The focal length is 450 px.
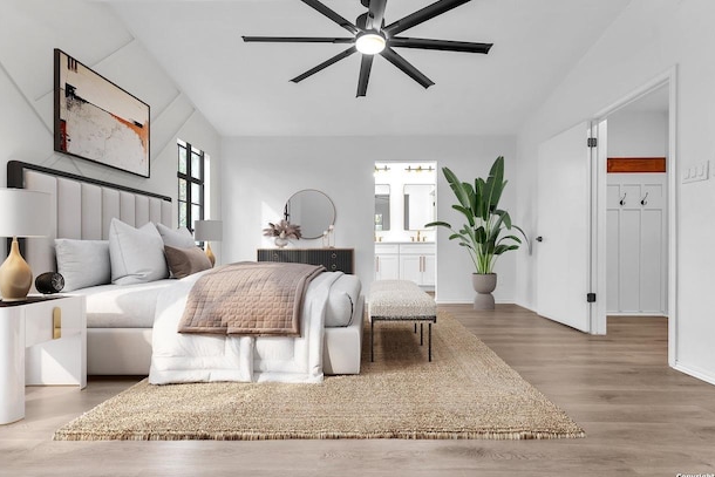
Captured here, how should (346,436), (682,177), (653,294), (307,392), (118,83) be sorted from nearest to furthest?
(346,436), (307,392), (682,177), (118,83), (653,294)

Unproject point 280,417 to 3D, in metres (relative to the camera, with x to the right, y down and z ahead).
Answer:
(-0.33, 0.76, 1.91)

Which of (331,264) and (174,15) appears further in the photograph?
(331,264)

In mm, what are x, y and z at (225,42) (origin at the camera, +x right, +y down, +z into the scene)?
(-1209, -1795, 4143)

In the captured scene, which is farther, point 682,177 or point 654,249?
point 654,249

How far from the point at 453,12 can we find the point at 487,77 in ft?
4.08

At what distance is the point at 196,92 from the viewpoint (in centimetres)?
498

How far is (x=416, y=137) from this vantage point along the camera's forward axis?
611 centimetres

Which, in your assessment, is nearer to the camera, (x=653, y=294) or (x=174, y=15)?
(x=174, y=15)

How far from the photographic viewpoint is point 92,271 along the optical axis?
2.91m

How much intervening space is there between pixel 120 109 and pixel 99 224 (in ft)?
3.32

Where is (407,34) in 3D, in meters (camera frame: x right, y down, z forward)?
(0.43, -1.77, 3.90)

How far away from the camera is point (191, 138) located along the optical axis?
17.0ft

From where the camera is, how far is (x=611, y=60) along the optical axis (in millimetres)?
3726

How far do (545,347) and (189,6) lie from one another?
3904 mm

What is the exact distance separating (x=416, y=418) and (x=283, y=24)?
3.35m

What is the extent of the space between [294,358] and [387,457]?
97 centimetres

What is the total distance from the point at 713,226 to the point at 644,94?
1281 millimetres

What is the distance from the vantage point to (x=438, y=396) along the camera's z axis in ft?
7.13

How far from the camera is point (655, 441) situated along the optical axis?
169 centimetres

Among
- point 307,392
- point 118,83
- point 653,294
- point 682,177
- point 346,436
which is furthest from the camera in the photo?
point 653,294

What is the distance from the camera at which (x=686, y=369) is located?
2.69m

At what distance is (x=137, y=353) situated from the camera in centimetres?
254
